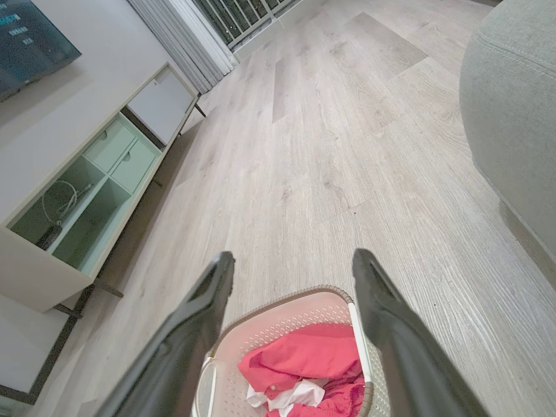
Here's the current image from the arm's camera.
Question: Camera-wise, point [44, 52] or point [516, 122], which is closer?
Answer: That's point [516, 122].

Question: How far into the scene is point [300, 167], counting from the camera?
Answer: Close to 45 inches.

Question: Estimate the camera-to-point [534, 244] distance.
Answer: About 19 inches from the camera.

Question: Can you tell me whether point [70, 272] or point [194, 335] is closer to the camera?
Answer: The closer one is point [194, 335].

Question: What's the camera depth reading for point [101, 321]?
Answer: I'd say 52 inches.

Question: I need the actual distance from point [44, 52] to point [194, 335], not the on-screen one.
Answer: Estimated: 85 inches.

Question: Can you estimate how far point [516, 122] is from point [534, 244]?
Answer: Roughly 12 inches in a straight line.

